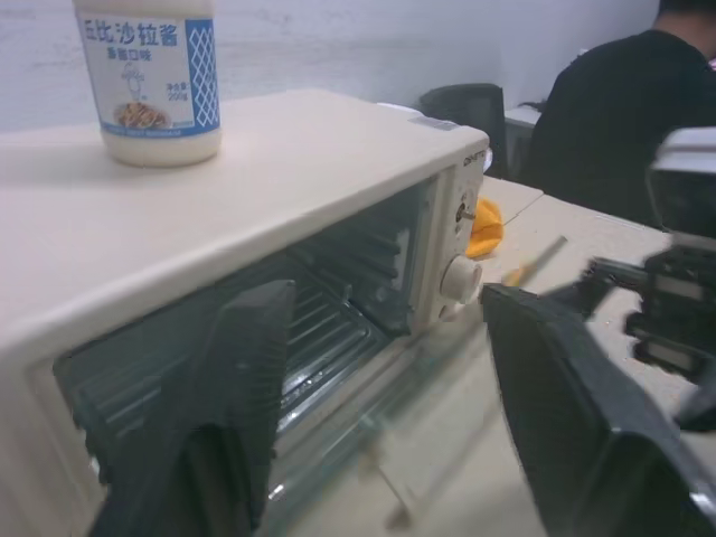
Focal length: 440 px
Estimate depth: point (592,266).
a) 0.057m
b) 0.237m
c) 0.117m
b
I want to know how far point (43,404) is from the camera.
a) 0.134m
b) 0.077m
a
From this vantage point, how far off is point (384,365)?
a) 0.666m
b) 0.472m
c) 0.335m
d) 0.939m
c
Relative to the camera, is point (685,81) nearer than point (455,469)?
a) No
b) Yes
a
the depth at point (50,452)?
a) 0.142m
b) 0.069m
c) 0.293m
a
